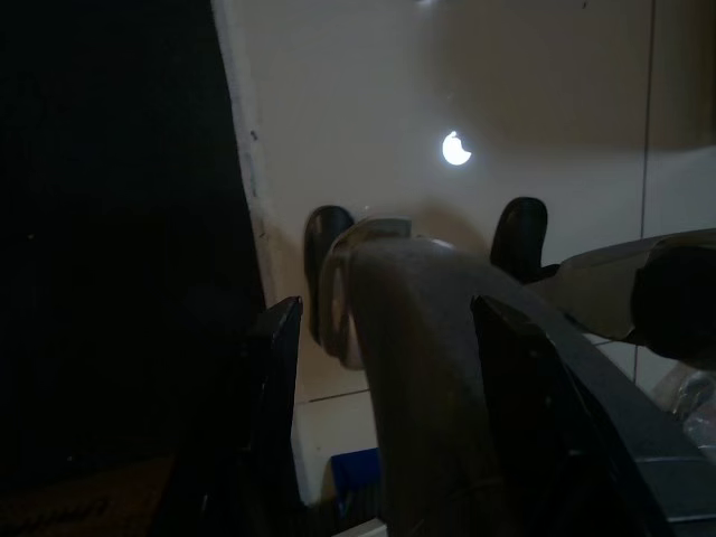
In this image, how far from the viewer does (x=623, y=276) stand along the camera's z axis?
34.7 centimetres

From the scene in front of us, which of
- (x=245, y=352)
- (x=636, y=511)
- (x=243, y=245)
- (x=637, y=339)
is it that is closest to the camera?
(x=636, y=511)

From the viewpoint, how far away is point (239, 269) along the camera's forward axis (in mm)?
567

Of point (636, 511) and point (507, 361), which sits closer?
point (636, 511)

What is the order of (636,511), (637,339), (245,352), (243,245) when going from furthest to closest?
(243,245) → (637,339) → (245,352) → (636,511)

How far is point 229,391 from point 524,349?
5.1cm

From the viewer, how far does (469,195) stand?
62.0 centimetres

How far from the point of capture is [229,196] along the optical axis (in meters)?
0.549

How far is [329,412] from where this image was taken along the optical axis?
62.9cm

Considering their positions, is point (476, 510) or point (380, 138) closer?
point (476, 510)

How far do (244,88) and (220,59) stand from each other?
39 millimetres

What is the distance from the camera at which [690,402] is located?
76.7 centimetres

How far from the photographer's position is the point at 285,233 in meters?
0.571

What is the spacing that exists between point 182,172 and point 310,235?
0.544 ft

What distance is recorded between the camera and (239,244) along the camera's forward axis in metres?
0.561

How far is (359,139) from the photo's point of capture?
56.9cm

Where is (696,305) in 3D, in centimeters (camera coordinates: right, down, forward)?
(21.7, 2.8, 29.3)

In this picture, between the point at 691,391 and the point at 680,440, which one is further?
the point at 691,391

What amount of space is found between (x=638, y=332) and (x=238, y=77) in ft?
1.564

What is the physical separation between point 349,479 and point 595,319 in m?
0.429

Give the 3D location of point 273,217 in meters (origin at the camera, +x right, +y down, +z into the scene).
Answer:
(-0.110, -0.057, 0.565)

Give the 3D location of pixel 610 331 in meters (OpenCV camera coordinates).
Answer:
(0.198, 0.054, 0.362)

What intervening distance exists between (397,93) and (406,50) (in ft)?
0.172
